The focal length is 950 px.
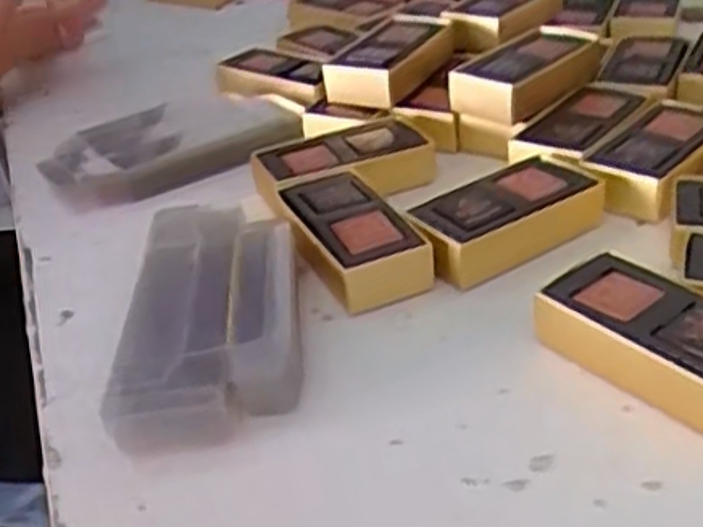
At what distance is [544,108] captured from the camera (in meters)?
0.660

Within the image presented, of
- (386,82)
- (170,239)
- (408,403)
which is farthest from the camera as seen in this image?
(386,82)

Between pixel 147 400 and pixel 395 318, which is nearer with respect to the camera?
pixel 147 400

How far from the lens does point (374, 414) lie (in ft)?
1.512

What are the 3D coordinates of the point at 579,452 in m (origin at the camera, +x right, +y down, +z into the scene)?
(0.101, 0.084, 0.421)

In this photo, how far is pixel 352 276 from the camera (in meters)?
0.513

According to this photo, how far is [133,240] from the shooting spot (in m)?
0.602

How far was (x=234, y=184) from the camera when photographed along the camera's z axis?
64.0 cm

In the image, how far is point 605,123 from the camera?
630 mm

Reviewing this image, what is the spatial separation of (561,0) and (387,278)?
16.24 inches

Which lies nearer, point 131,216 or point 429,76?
point 131,216

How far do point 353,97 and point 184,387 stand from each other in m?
0.313

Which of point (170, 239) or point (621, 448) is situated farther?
point (170, 239)

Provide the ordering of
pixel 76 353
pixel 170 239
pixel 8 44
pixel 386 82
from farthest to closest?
pixel 8 44, pixel 386 82, pixel 170 239, pixel 76 353

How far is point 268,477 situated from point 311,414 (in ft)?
0.144

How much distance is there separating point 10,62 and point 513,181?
523mm

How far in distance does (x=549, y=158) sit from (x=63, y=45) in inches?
18.92

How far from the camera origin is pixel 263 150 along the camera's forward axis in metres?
0.648

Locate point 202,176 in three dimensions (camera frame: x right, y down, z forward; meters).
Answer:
(-0.106, -0.062, 0.673)

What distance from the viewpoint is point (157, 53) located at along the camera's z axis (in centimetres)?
89.9

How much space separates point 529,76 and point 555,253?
0.470 ft

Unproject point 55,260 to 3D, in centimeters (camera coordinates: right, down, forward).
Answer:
(-18.9, -0.2, 60.6)

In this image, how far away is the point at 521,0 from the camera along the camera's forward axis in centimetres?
77.1
